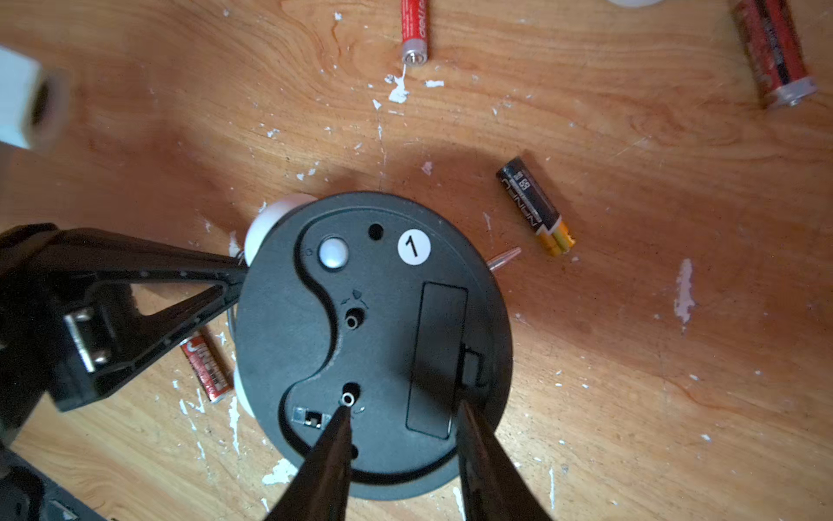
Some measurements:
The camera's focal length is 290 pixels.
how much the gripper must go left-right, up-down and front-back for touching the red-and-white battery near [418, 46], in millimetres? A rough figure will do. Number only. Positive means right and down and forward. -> [+4, -110, +117]
